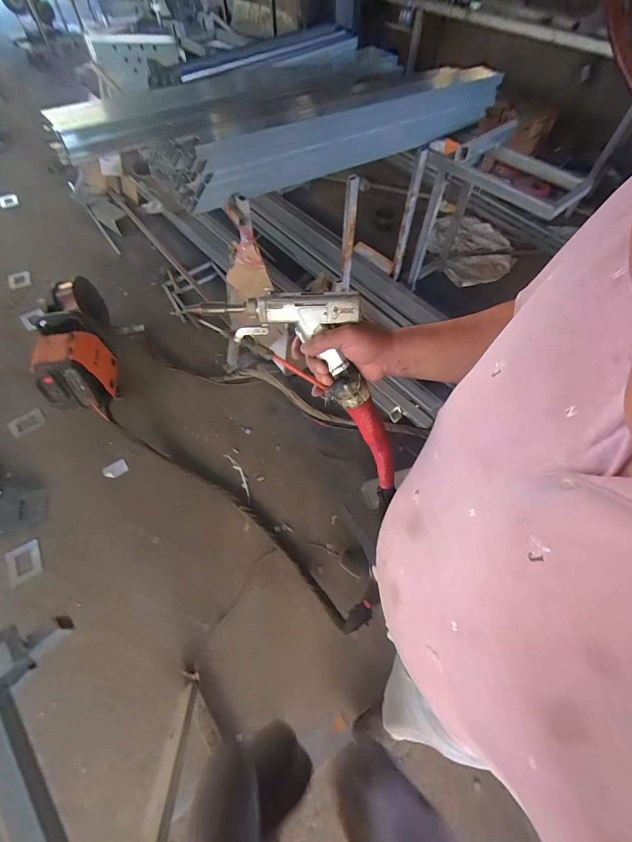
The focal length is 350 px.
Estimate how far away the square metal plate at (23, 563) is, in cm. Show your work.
Edge pixels: (36, 539), (11, 586)
True size ≈ 20.9 cm
Size in pixels = √((36 - 11)² + (586 - 539)²) = 53 px
Depth = focal length × true size / size in pixels = 350 × 20.9 / 53 = 138.0 cm
